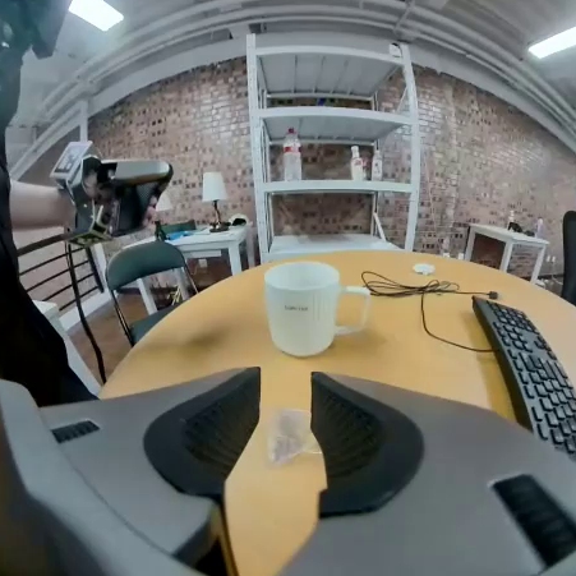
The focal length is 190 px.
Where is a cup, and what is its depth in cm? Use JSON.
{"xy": [302, 308], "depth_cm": 19.8}
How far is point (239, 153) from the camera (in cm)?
148.3
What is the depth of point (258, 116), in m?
0.832
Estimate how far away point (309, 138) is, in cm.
133.9
